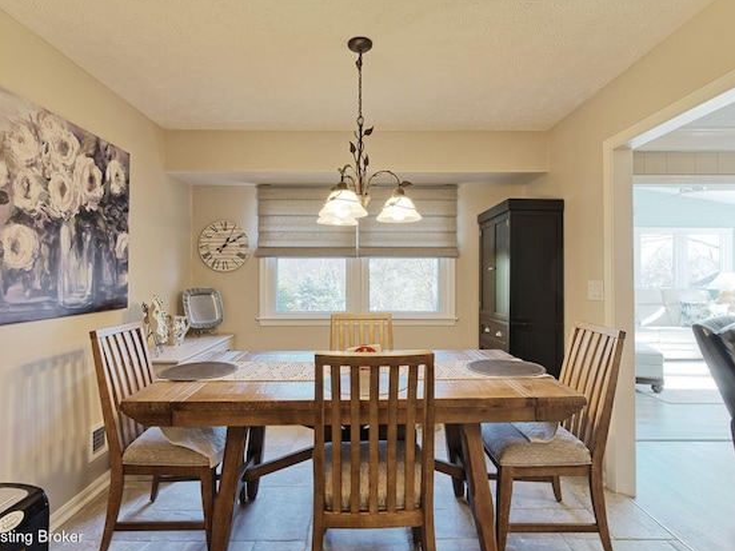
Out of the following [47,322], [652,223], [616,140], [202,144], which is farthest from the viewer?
[652,223]

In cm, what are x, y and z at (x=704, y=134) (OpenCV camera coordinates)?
(277, -116, 340)

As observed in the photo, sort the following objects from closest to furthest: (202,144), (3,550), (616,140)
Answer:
(3,550), (616,140), (202,144)

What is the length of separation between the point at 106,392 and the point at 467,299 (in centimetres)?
296

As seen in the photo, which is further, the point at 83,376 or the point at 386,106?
the point at 386,106

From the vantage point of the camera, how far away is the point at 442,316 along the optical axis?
384cm

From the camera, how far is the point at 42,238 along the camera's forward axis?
195cm

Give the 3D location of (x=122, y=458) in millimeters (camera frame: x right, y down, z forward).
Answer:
(-1092, 813, 1797)

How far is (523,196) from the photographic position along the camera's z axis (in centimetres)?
380

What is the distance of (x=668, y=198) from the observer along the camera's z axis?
7178mm

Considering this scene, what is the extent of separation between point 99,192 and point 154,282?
88 cm

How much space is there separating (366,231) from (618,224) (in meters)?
2.00

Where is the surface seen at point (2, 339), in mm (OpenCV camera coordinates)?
(-1594, 280, 1756)

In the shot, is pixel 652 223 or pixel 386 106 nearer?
pixel 386 106

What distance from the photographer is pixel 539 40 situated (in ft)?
6.72

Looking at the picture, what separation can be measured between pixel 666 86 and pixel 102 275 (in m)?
3.24

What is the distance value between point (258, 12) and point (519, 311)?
2514mm

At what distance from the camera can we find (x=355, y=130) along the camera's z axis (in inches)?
126

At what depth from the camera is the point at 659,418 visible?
11.9 ft

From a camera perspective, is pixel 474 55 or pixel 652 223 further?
pixel 652 223

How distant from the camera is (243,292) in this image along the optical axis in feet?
12.5

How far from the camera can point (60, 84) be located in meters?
2.11

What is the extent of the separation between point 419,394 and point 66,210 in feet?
6.68
